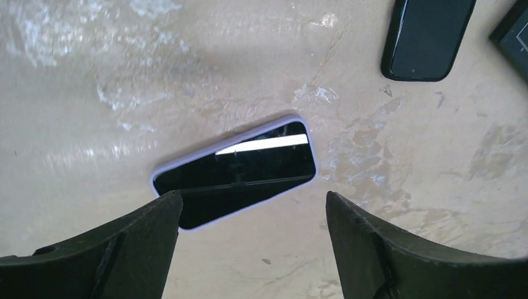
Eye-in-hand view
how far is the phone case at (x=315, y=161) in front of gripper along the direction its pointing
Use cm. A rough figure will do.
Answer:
about 10 centimeters
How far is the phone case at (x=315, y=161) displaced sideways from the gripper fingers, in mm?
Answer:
57 millimeters right
